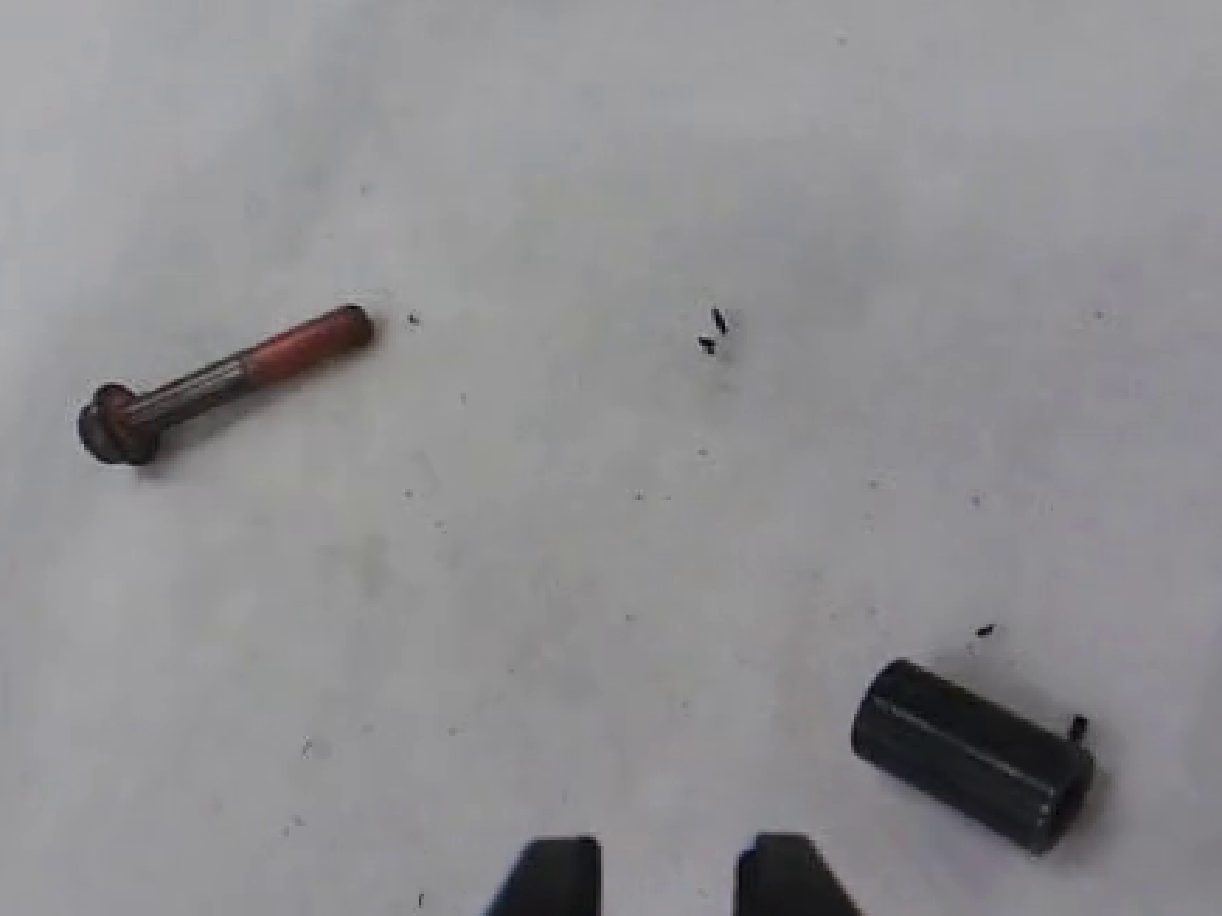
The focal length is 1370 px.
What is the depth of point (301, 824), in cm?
27.7
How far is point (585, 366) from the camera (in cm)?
27.8
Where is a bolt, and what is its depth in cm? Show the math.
Location: (228, 380)
Opposite edges: (83, 446), (362, 306)
Size in pixels = √((362 - 83)² + (446 - 306)²) = 312 px
Physical size ≈ 7.5 cm
Depth = focal length · physical size / size in pixels = 1370 · 7.5 / 312 = 32.9 cm
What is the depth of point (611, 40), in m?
0.30
